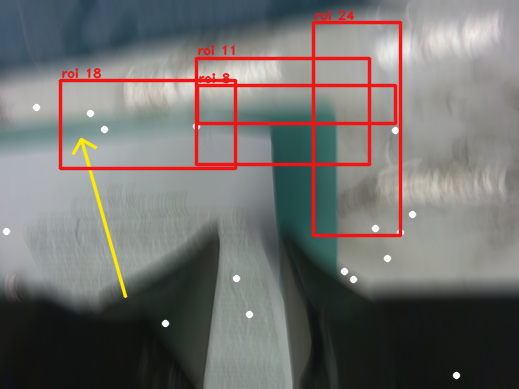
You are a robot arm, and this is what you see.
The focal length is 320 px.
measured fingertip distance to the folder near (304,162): 1.8 inches
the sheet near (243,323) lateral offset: Left 0.2 inches
